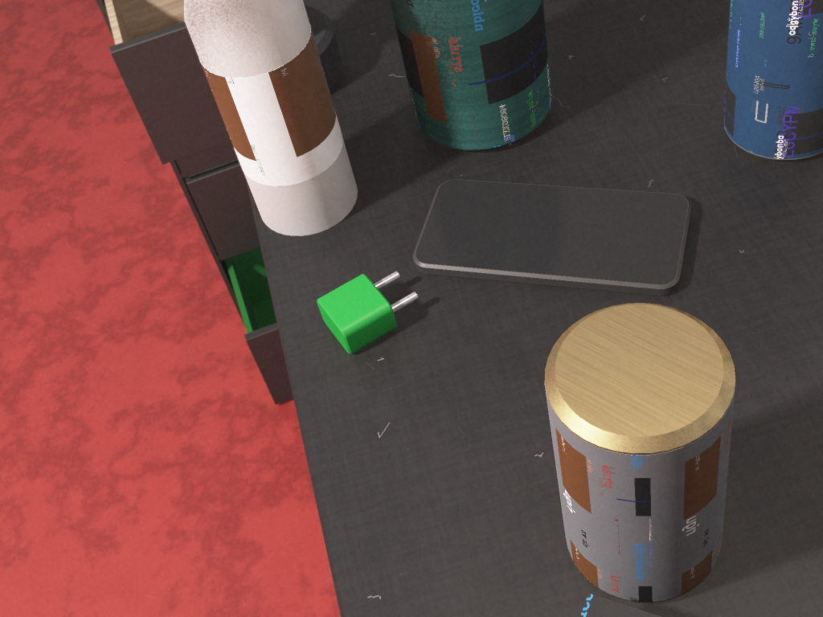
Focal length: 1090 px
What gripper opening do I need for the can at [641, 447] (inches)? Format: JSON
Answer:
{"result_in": 2.5}
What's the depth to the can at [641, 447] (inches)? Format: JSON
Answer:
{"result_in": 14.3}
